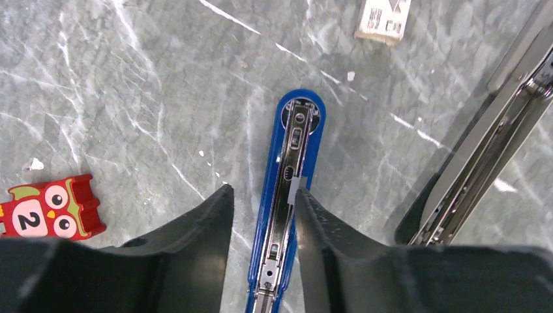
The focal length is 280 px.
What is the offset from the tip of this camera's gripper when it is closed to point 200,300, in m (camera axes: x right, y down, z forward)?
(-0.018, 0.028, -0.060)

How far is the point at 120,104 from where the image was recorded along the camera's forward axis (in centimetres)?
22.1

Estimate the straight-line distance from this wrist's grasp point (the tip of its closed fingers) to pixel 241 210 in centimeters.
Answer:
7.8

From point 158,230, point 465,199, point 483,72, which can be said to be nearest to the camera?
point 158,230

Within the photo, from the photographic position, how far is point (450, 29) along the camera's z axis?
0.679ft

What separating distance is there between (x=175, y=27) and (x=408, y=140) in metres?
0.199

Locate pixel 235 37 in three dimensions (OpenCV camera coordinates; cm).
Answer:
(-3.1, -9.2, 21.4)

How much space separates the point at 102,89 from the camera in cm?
22.1

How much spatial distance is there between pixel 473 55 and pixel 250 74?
0.167 m

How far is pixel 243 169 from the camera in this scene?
0.219 m

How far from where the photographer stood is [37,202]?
0.682ft

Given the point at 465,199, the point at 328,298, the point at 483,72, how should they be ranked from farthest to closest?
the point at 483,72 > the point at 465,199 > the point at 328,298

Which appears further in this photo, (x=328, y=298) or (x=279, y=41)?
(x=279, y=41)

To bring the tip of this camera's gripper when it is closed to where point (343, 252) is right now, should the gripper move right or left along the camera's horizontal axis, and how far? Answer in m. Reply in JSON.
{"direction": "right", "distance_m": 0.022}

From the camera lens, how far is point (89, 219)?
215 millimetres

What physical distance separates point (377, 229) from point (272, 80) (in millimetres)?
139

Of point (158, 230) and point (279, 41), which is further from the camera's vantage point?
point (279, 41)

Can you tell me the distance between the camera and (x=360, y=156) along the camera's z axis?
0.214 m

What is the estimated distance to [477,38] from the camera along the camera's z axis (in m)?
0.206

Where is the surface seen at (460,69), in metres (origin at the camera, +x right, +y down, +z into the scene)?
(0.138, -0.066, 0.208)

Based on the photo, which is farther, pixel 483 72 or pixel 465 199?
pixel 483 72

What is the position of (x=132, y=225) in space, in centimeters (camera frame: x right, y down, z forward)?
(-11.6, 5.4, 22.5)

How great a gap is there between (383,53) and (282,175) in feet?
0.395

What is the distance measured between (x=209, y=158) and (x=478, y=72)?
21.4 cm

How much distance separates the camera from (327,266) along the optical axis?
0.066 metres

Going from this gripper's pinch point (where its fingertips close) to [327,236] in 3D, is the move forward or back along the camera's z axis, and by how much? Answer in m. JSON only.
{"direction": "back", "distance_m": 0.067}

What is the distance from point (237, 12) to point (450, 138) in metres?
0.188
